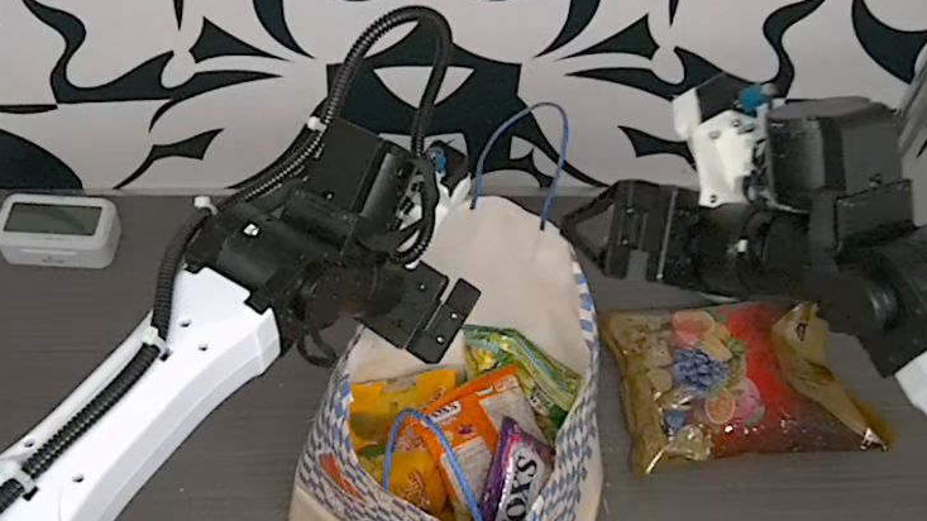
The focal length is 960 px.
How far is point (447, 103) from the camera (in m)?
1.173
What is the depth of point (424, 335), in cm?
72.6
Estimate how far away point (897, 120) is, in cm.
52.6
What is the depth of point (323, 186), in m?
0.605
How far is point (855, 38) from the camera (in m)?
1.112
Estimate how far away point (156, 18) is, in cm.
108.1
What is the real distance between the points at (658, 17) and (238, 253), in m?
0.732
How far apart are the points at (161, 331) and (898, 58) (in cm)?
100.3
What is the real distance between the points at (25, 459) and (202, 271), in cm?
14.2
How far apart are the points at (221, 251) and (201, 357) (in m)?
0.073
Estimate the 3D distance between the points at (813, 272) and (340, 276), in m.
0.270
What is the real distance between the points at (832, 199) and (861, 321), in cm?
7.3
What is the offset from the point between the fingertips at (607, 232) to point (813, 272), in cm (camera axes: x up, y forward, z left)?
-3.5, -19.9, -6.8
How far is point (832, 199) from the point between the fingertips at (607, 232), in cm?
21.9
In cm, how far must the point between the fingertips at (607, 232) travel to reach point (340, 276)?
25.4
